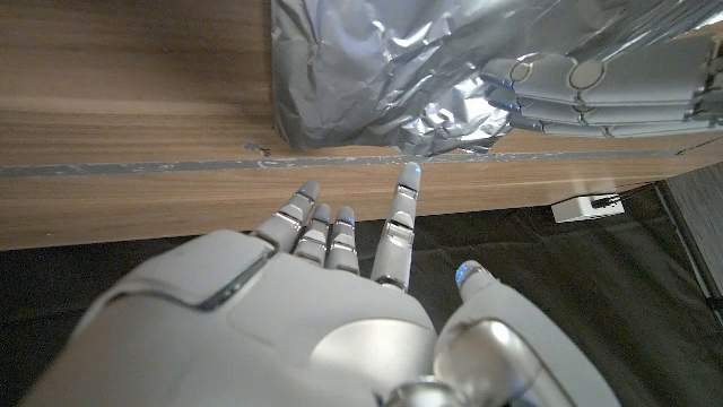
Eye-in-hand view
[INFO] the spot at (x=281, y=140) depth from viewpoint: 21.2 cm.
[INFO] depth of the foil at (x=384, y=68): 13.2 cm.
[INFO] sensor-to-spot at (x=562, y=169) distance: 39.2 cm.
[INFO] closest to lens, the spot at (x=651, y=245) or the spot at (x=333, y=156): The spot at (x=333, y=156).
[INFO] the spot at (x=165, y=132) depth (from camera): 18.1 cm.
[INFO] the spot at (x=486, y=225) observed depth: 61.8 cm.
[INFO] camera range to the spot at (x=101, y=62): 12.5 cm.
